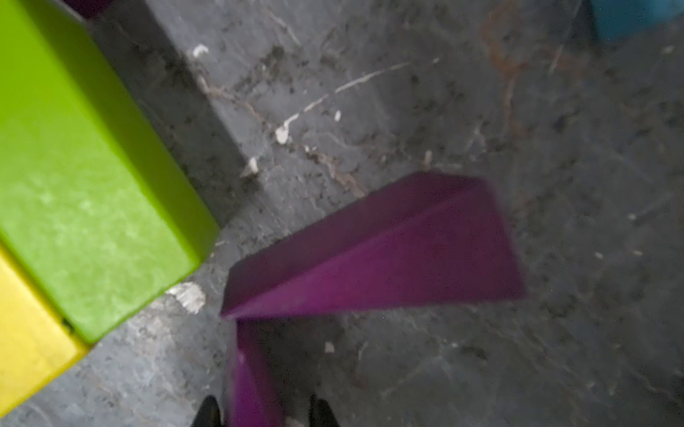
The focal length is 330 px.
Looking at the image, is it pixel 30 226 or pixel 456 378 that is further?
pixel 456 378

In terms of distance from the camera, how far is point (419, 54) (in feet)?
0.302

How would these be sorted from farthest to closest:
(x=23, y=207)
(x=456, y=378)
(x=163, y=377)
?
1. (x=456, y=378)
2. (x=163, y=377)
3. (x=23, y=207)

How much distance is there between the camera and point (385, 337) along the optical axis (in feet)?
0.338

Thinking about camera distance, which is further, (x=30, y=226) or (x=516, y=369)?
(x=516, y=369)

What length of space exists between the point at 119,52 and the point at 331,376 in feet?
0.334

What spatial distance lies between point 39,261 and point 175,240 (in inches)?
1.01

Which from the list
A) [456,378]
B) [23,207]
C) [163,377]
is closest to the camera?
[23,207]

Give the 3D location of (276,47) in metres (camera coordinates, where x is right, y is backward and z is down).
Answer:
(-0.017, -0.083, -0.039)

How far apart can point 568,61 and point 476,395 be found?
0.092 m

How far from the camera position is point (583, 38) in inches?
4.01

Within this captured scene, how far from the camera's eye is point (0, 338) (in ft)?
0.168

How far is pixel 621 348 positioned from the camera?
12.2 cm

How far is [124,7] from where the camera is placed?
2.85 inches

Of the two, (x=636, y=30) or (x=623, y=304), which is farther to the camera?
(x=623, y=304)

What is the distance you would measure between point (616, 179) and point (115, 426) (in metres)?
0.160

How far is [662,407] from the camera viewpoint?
13.0cm

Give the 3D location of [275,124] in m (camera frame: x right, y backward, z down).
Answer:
(-0.018, -0.086, -0.022)

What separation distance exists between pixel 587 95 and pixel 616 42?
0.043 ft

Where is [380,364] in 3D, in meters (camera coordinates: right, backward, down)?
(0.011, -0.104, 0.043)

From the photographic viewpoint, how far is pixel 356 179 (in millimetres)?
93

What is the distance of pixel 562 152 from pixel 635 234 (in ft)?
0.110

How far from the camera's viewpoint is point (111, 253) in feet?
0.178
